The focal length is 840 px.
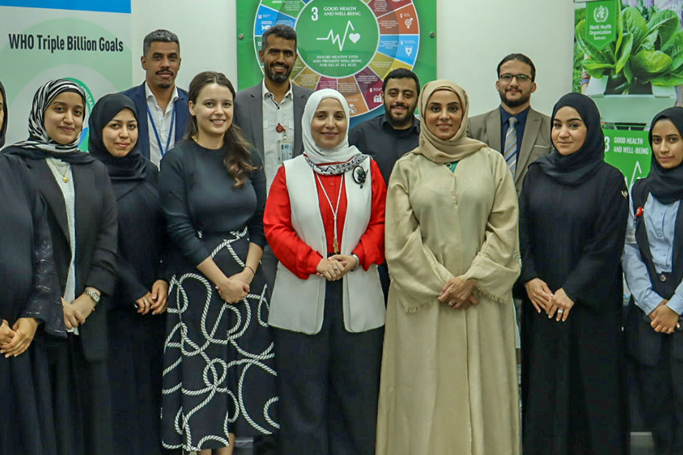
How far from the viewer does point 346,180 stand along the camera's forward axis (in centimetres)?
343

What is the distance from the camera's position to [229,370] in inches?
138

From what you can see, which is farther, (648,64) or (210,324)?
(648,64)

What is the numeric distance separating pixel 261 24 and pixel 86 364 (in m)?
3.00

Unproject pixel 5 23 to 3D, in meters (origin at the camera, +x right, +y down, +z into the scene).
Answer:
(-1.90, -1.15, 4.75)

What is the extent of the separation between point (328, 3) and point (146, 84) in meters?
1.61

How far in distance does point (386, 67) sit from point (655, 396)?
289 centimetres

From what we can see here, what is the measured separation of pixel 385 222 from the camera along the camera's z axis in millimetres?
3435

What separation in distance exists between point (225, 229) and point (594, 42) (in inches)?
118

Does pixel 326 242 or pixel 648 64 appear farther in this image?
pixel 648 64

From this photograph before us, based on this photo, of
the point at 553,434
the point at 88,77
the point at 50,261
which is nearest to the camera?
the point at 50,261

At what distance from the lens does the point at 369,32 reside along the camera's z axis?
18.2 feet

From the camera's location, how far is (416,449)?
3418 millimetres

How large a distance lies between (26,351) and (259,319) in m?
0.96

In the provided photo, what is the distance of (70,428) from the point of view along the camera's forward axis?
122 inches

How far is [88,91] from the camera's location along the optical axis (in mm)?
4968

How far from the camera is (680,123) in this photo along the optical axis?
11.0ft

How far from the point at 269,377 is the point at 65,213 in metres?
1.08

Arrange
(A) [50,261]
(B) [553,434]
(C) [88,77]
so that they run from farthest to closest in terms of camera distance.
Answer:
(C) [88,77], (B) [553,434], (A) [50,261]

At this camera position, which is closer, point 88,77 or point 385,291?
point 385,291

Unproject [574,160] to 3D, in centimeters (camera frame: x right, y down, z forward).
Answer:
(94, -27, 339)

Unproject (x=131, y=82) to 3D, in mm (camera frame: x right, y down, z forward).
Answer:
(-1292, -892, 5186)

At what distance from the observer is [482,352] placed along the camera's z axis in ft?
11.1
